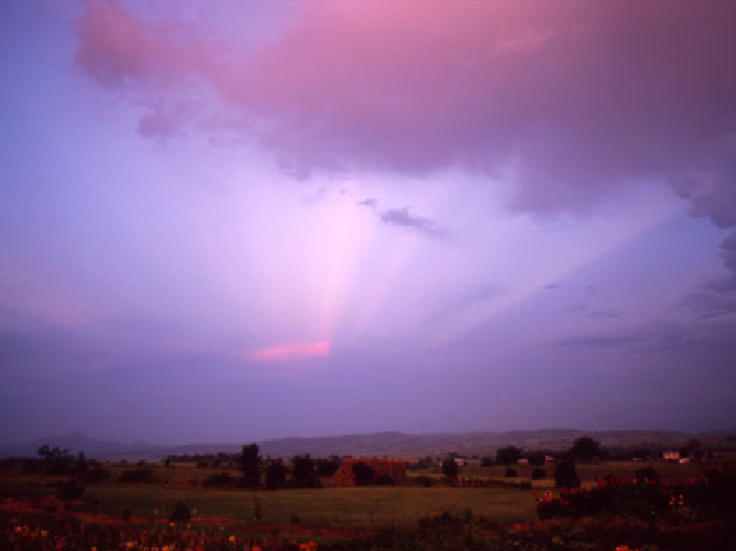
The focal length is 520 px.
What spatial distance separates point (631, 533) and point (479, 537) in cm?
324

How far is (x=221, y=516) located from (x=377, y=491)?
13.7 m

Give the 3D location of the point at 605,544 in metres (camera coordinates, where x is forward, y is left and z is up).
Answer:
(10.08, -4.63, -5.27)

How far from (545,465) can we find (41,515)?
6487 centimetres

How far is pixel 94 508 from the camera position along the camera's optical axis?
69.8 ft

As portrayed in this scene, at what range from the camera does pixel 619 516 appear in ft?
43.8

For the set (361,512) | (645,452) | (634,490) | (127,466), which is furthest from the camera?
(645,452)

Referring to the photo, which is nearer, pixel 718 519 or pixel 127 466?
pixel 718 519

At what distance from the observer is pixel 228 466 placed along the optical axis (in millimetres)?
59171

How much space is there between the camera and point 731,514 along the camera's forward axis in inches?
504

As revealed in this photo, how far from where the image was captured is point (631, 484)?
15.7 metres

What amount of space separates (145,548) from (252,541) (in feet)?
9.22

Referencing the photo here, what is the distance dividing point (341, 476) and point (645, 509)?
108 ft

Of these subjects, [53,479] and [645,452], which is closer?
[53,479]

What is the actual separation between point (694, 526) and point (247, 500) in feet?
69.1

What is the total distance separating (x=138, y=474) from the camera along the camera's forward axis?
3985 cm

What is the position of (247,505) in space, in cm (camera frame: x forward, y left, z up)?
(2431, 560, -1077)

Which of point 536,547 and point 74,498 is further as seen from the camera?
point 74,498

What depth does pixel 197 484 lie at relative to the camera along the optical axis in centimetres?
3773

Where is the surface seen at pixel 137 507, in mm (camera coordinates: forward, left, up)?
(23695, 10441, -10538)

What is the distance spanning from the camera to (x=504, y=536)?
445 inches

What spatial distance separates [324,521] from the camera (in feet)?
61.2

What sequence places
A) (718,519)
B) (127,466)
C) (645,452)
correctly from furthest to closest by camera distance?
(645,452)
(127,466)
(718,519)
